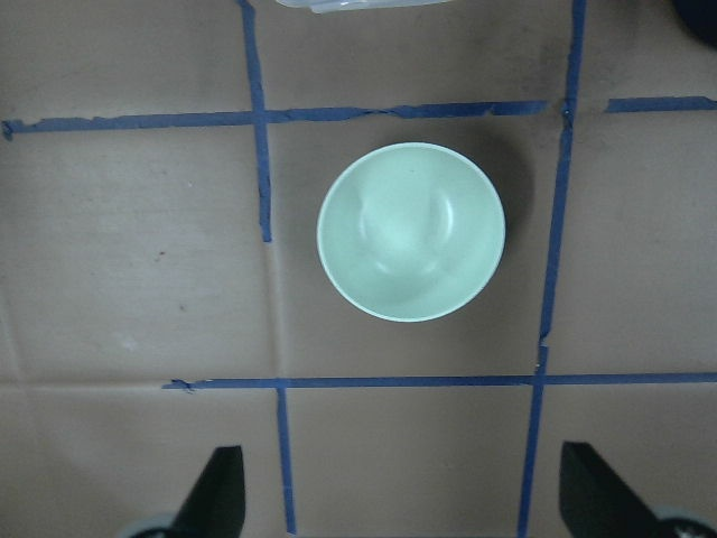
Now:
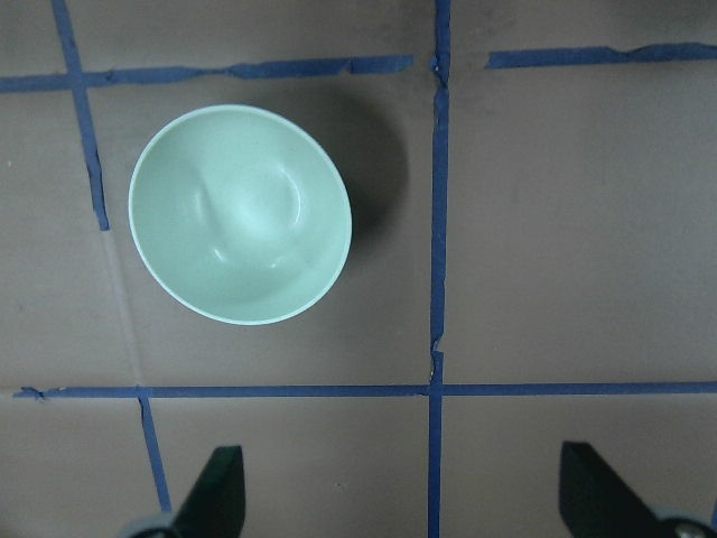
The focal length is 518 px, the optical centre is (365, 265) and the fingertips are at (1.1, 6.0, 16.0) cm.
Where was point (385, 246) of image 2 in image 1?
[509, 256]
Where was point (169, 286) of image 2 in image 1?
[341, 287]
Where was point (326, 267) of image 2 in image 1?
[472, 275]
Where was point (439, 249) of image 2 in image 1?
[554, 259]
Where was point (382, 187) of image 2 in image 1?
[511, 207]
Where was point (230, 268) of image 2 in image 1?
[382, 274]
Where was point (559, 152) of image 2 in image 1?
[660, 181]
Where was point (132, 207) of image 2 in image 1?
[320, 224]
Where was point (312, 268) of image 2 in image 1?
[456, 276]
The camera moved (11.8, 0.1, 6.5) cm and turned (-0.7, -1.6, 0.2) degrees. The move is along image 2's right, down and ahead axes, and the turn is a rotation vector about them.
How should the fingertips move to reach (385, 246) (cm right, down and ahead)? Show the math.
Same point in image 1: (509, 256)
Lens distortion: small
With the camera's turn undone = (509, 256) rotated by (0.7, 1.6, -0.2) degrees = (525, 249)
Disparity in x = 525 - 385 = 140 px
Pixels from centre = 525 - 365 = 160 px
Depth = (focal length · move right - pixels from centre · move ahead) / disparity = (518 · 11.8 - 160 · 6.5) / 140 = (6112.4 - 1040) / 140 = 5072.4 / 140 = 36.2 cm
Right of the camera = (x - centre x) · depth / focal length = (385 - 365) · 36.2 / 518 = 1.4 cm
Down from the camera = (y - centre y) · depth / focal length = (246 - 265) · 36.2 / 518 = -1.3 cm
From the fingertips = (right, down, depth) - fingertips = (1.4, -1.3, 36.2) - (1.1, 6.0, 16.0) = (0.3, -7.3, 20.2) cm
Between the fingers? no
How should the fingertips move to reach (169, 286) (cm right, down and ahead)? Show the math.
Same point in image 1: (341, 287)
Lens distortion: small
With the camera's turn undone = (341, 287) rotated by (0.7, 1.6, -0.2) degrees = (356, 281)
Disparity in x = 356 - 169 = 187 px
Pixels from centre = 356 - 365 = -9 px
Depth = (focal length · move right - pixels from centre · move ahead) / disparity = (518 · 11.8 - (-9) · 6.5) / 187 = (6112.4 - (-58.5)) / 187 = 6170.9 / 187 = 33.0 cm
Right of the camera = (x - centre x) · depth / focal length = (169 - 365) · 33.0 / 518 = -12.5 cm
Down from the camera = (y - centre y) · depth / focal length = (286 - 265) · 33.0 / 518 = 1.3 cm
From the fingertips = (right, down, depth) - fingertips = (-12.5, 1.3, 33.0) - (1.1, 6.0, 16.0) = (-13.6, -4.7, 17.0) cm
Between the fingers? no
